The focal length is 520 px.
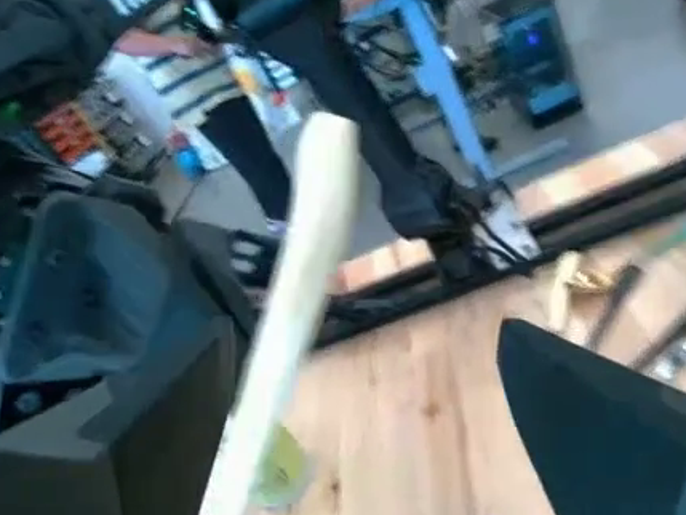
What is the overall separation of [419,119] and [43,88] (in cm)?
325.4

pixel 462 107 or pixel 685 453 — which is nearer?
pixel 685 453

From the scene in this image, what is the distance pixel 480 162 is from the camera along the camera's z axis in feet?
7.11

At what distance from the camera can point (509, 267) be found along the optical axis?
1.992 ft

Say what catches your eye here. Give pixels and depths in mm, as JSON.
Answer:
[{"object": "pale tan handle", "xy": [285, 327], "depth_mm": 144}]

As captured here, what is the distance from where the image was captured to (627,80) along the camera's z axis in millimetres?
2385

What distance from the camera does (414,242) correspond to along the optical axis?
0.76 m

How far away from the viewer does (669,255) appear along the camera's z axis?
1.720ft

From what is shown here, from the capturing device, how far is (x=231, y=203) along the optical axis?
3.55 meters

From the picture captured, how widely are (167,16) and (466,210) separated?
15.06 inches

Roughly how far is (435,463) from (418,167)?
28.4cm

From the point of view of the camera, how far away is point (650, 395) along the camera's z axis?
0.07 metres

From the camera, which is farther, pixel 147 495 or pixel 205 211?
pixel 205 211

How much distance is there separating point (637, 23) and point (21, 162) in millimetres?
3353

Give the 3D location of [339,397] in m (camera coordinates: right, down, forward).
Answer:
(-0.004, 0.159, 0.593)

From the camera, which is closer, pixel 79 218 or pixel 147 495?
pixel 147 495

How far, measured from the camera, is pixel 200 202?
3891 millimetres

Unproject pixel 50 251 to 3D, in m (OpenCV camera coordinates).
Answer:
(-0.083, -0.002, 0.144)
